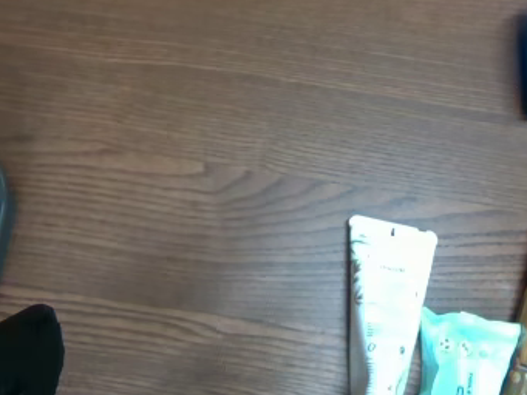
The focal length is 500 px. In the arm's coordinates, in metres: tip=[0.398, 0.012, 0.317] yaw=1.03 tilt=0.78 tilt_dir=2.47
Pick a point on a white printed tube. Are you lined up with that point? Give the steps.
White printed tube: pixel (393, 249)
Going straight down, the gripper lands at: (264, 323)
Error right in the image ≈ 0.104 m
Error up in the image ≈ 0.060 m
Image right, in the arm's axes = (cos(yaw), sin(yaw)) = (cos(1.03), sin(1.03)) = (0.515, 0.857)
Image up, in the arm's axes = (-sin(yaw), cos(yaw)) = (-0.857, 0.515)
Move = error right × image right + error up × image up = 0.104 × (0.515, 0.857) + 0.060 × (-0.857, 0.515) = (0.002, 0.120) m
Goal = tip + move = (0.398, 0.012) + (0.002, 0.120) = (0.400, 0.132) m
Length of the move = √(0.002² + 0.120²) = 0.120 m
Lined up (within 0.02 m)? 0.120 ≥ 0.02, so no
